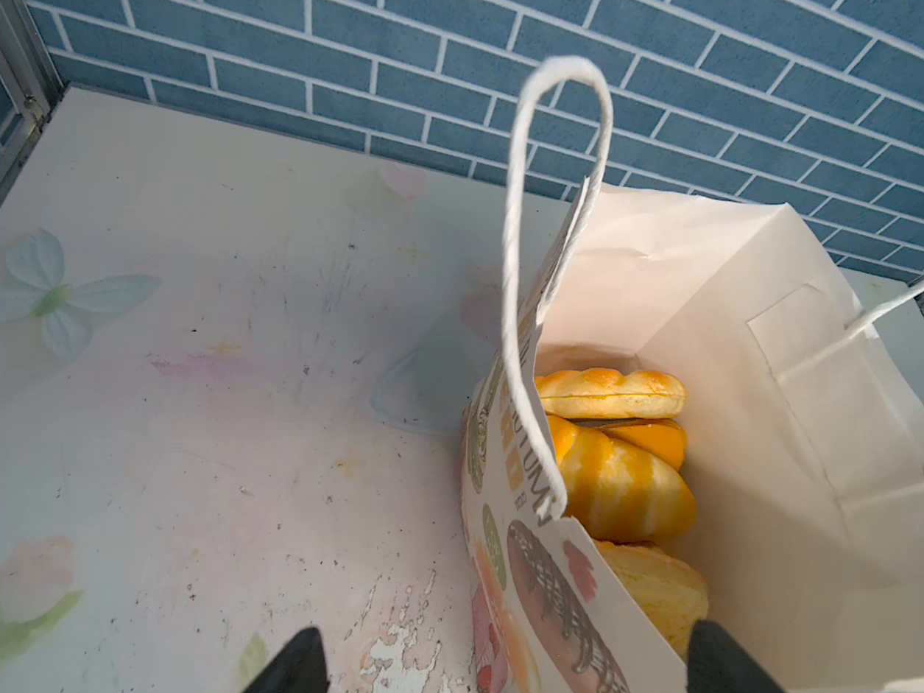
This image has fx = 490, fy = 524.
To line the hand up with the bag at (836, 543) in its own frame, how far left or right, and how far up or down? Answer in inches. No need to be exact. Move 6 in right and 3 in down.
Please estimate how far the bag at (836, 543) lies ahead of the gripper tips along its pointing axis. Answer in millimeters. About 96 mm.
